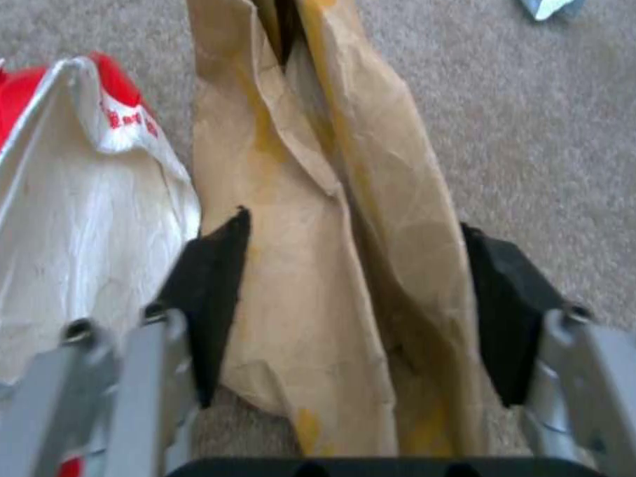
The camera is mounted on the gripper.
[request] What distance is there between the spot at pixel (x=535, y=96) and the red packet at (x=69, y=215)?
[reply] around 11.8 inches
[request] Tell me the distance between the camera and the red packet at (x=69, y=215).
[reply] around 4.1 inches
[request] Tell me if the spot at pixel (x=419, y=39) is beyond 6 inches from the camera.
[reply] yes
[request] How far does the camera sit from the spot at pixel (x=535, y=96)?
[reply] around 10.3 inches
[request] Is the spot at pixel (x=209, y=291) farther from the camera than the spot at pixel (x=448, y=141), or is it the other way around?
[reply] the spot at pixel (x=448, y=141)
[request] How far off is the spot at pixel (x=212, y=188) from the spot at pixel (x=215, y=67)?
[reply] around 1.5 inches
